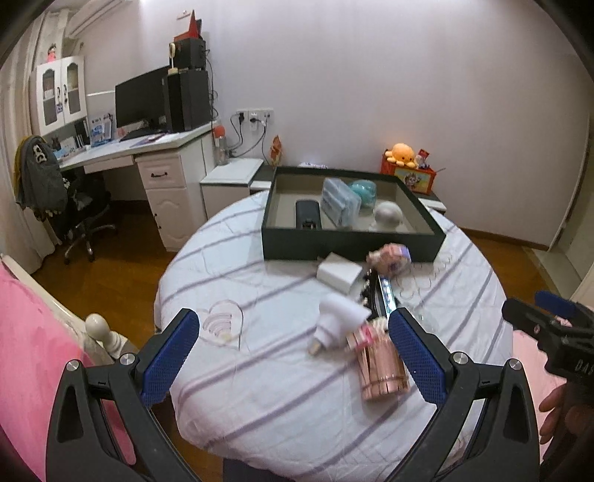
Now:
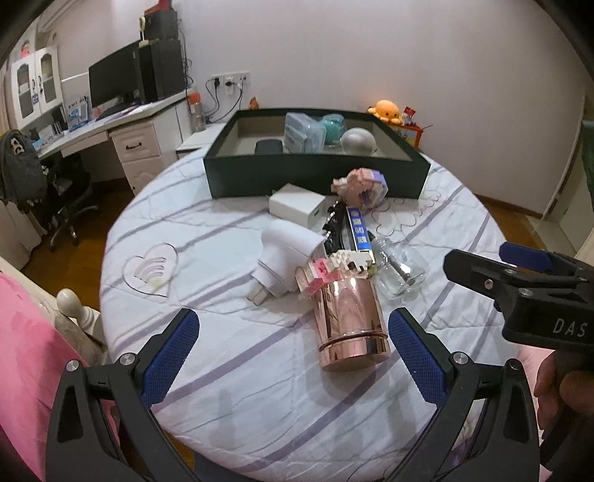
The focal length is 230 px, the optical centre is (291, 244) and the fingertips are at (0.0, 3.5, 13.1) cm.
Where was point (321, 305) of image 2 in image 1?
[365, 358]
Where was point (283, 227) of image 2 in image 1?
[339, 301]
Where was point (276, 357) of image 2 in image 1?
[330, 393]
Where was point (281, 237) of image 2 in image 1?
[338, 309]
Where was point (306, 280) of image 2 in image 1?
[356, 341]
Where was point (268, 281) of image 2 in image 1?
[326, 341]
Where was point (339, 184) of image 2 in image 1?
[374, 257]
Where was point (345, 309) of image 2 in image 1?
[381, 361]
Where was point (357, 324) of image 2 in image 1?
[389, 371]
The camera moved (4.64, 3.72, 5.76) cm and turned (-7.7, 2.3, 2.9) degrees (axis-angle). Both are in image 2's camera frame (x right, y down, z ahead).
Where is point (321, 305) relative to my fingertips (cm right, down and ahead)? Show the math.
In image 1: (365, 358)
Lens distortion: too large to triangulate
Depth ≈ 14.1 cm
Right of the camera ≈ 1.9 cm
Down from the camera ≈ 3.9 cm
Offset = (right, down, depth) - fingertips = (1.9, 3.9, 14.1) - (0.0, 3.5, 13.1) = (1.9, 0.4, 1.0) cm
Between the fingers? maybe
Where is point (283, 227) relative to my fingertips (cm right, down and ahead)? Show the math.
In image 1: (339, 301)
Lens distortion: small
Corrected for the turn = (339, 301) rotated by (7.7, -2.3, -2.9) degrees = (330, 267)
Shift in x = 330 - 283 = 47 px
Pixels from centre = 330 - 291 = 39 px
Depth = (focal length × move right - pixels from centre × move ahead) / shift = (230 × 4.64 - 39 × 5.76) / 47 = (1067.2 - 224.64) / 47 = 842.56 / 47 = 17.9 cm
Right of the camera = (x - centre x) × depth / focal length = (283 - 291) × 17.9 / 230 = -0.6 cm
Down from the camera = (y - centre y) × depth / focal length = (227 - 244) × 17.9 / 230 = -1.3 cm
Offset = (right, down, depth) - fingertips = (-0.6, -1.3, 17.9) - (0.0, 3.5, 13.1) = (-0.6, -4.8, 4.8) cm
Between the fingers? no
